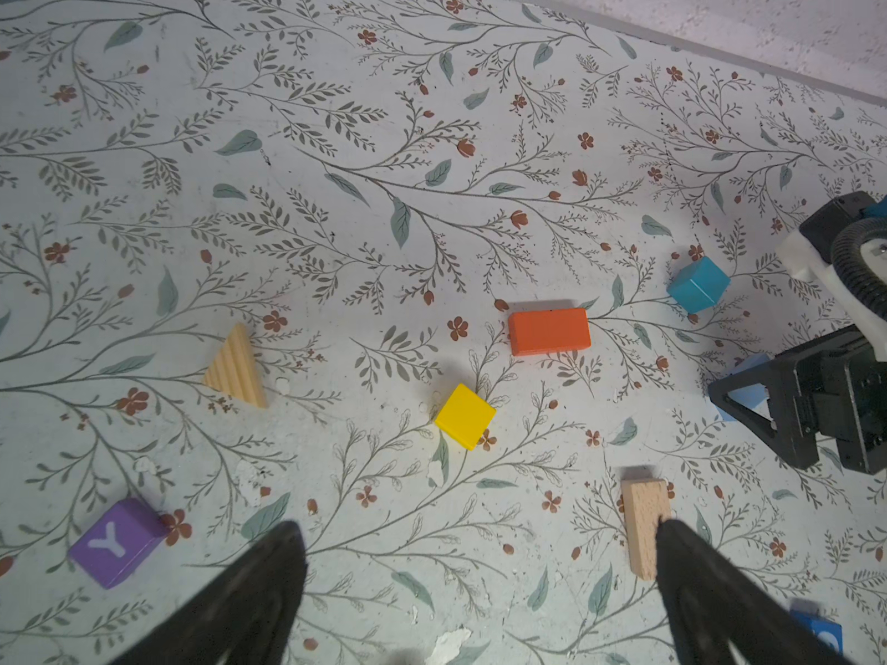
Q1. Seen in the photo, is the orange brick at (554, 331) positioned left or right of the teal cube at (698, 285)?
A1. Left.

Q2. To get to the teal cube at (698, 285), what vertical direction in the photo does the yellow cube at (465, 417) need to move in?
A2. Up.

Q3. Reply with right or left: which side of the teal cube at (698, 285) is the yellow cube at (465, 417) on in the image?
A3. Left.

